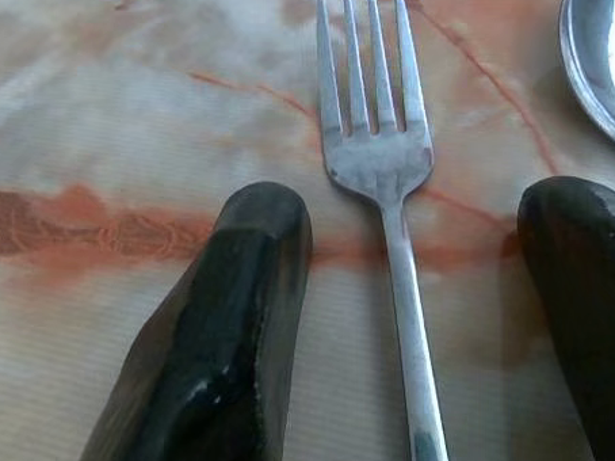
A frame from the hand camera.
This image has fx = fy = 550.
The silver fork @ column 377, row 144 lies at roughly 12 cm from the camera.
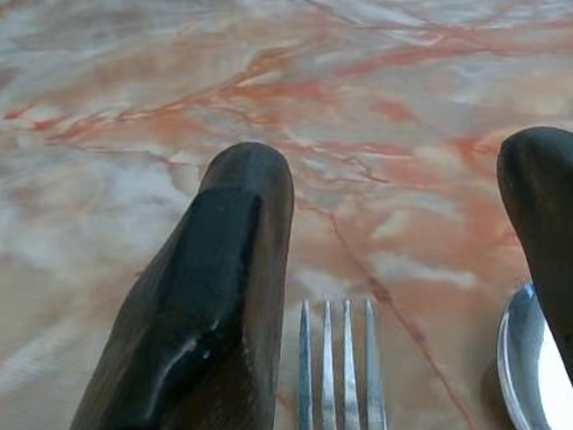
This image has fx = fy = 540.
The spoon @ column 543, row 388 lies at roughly 13 cm from the camera.
